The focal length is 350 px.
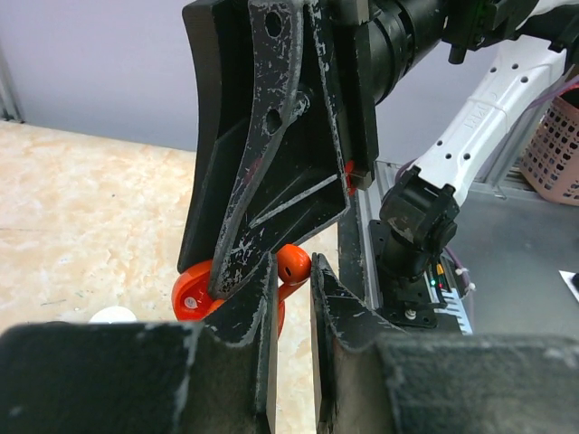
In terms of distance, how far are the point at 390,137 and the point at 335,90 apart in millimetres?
638

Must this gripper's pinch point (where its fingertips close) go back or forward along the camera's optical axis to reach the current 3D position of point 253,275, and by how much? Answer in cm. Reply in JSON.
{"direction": "back", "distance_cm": 3.3}

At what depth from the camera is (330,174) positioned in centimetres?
16.1

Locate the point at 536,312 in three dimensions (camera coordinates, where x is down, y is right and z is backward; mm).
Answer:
(131, 335, -484)

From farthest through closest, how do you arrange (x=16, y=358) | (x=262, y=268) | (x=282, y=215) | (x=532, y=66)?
(x=532, y=66)
(x=282, y=215)
(x=262, y=268)
(x=16, y=358)

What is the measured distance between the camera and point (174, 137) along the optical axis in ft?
2.43

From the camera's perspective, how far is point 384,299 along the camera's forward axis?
0.46 metres

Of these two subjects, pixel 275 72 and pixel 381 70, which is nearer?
pixel 275 72

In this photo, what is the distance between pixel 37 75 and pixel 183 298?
2.554ft

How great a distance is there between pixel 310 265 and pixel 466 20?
17.8 centimetres

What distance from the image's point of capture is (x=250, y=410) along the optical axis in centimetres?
6.9

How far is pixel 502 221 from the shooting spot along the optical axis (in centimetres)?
64.6

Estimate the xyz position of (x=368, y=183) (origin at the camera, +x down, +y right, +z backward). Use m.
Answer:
(-0.017, 0.037, -0.176)

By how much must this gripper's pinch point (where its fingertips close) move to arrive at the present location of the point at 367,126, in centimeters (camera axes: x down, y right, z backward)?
(-6.0, 3.2, -0.9)

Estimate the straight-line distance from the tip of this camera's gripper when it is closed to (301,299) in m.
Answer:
0.31

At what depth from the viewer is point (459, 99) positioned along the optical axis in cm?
67.7

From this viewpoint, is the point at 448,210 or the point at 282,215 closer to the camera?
the point at 282,215

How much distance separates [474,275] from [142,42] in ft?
2.25

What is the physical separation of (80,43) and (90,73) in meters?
0.05

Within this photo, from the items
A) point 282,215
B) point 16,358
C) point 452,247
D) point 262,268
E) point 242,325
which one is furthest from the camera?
point 452,247

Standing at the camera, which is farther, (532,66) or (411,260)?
(411,260)

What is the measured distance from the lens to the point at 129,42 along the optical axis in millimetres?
634

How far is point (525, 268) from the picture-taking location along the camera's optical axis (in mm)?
551

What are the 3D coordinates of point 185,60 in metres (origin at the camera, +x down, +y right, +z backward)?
(-0.288, -0.200, -0.643)

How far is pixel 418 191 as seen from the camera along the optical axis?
1.347ft

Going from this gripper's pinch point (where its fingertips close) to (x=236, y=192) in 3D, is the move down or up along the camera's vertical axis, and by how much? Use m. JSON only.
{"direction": "up", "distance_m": 0.029}

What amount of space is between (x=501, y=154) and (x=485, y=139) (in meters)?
0.39
